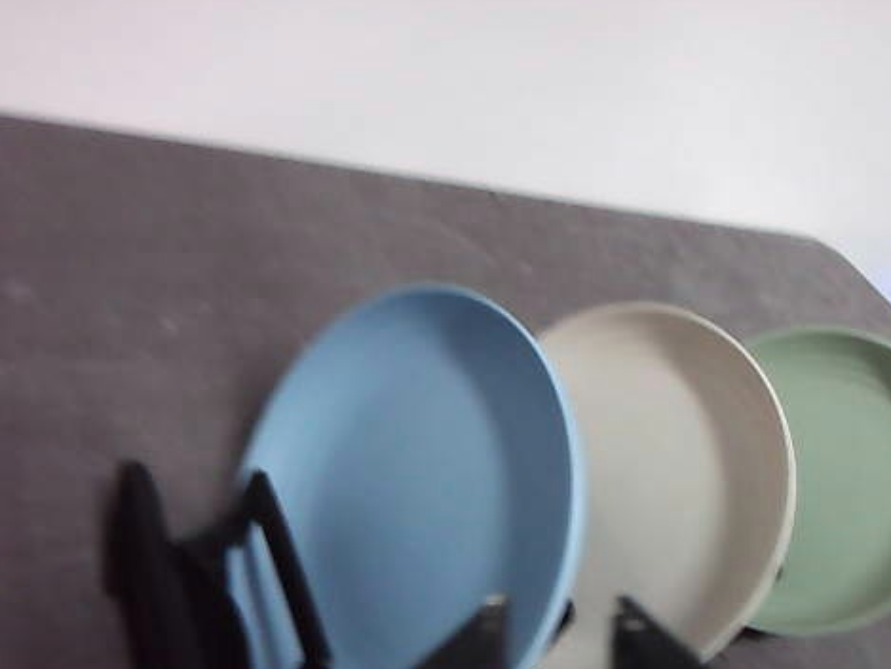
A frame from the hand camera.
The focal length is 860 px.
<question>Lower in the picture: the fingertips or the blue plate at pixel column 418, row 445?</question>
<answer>The fingertips</answer>
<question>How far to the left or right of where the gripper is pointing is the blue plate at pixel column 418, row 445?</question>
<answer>Left 0.065 m</answer>
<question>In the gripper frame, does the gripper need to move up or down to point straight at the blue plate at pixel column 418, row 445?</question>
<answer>Down</answer>
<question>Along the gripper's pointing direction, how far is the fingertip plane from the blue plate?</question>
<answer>Roughly 0.252 m</answer>
